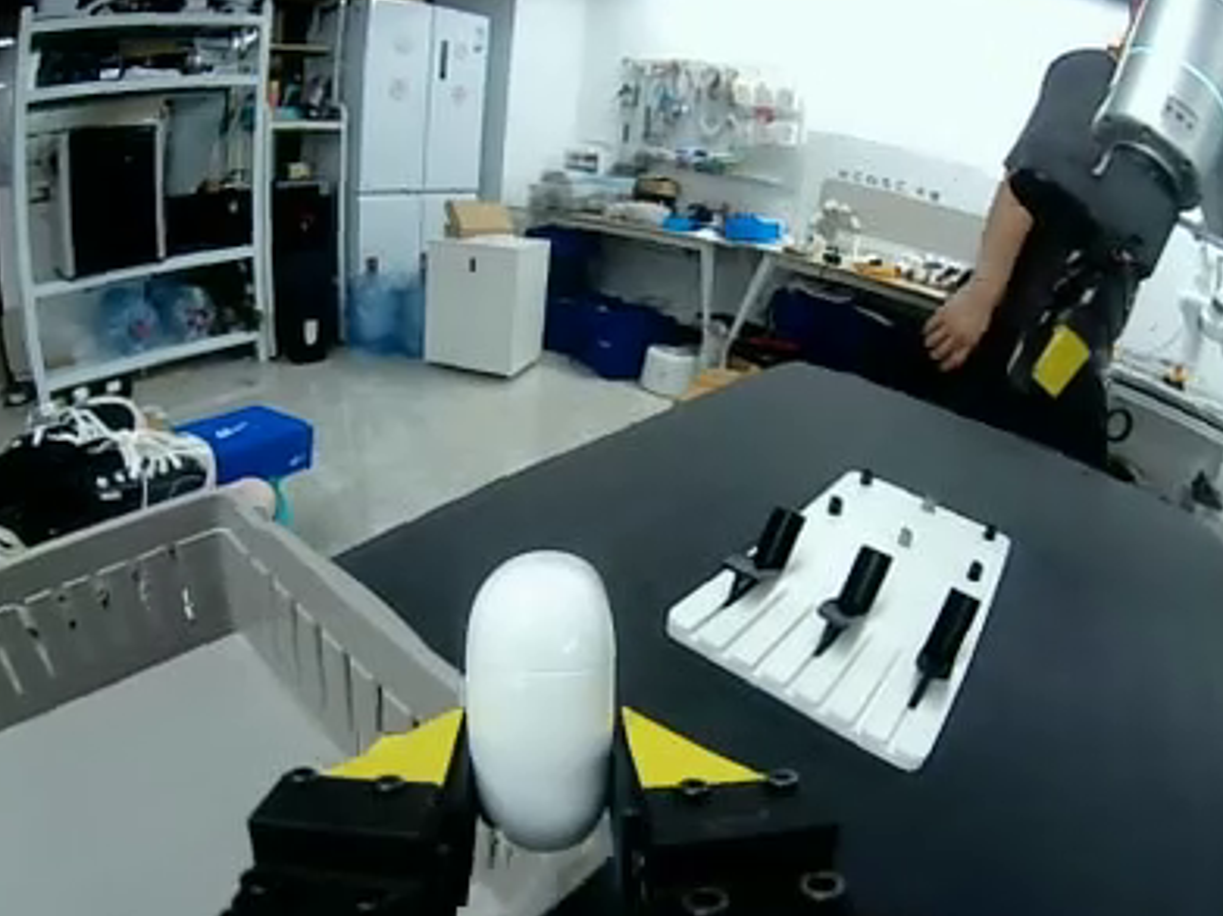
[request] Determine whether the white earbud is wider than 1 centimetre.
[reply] yep
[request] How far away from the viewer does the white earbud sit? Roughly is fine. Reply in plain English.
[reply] The depth of the white earbud is 10 centimetres.
